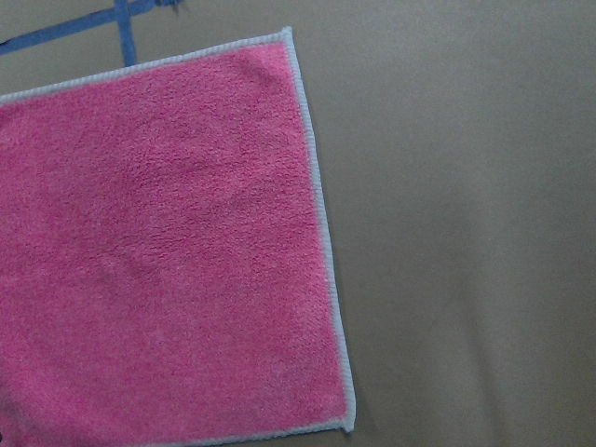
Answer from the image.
- Tell me the distance from the camera to the surface at (175, 265). Answer in cm. A rough figure will do.
- Depth: 27 cm.
- how far the surface at (175, 265) from the surface at (300, 321)
Answer in cm. A rough figure will do.
- The distance is about 9 cm.
- I'd like the distance from the camera to the surface at (137, 404). Answer in cm. A rough figure will do.
- Its depth is about 27 cm.
